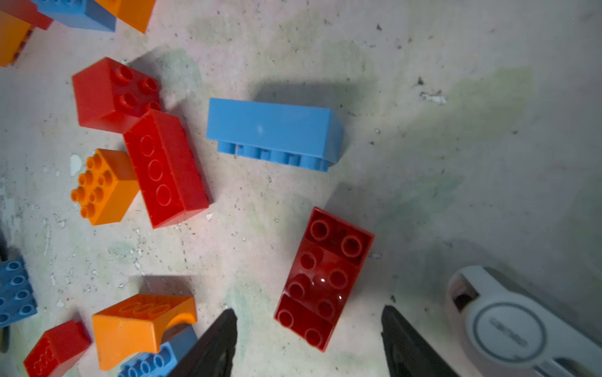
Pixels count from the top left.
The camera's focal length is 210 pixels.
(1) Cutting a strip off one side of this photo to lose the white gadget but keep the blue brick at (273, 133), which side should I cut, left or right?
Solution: right
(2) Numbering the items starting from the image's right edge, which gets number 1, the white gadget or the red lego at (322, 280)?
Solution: the white gadget
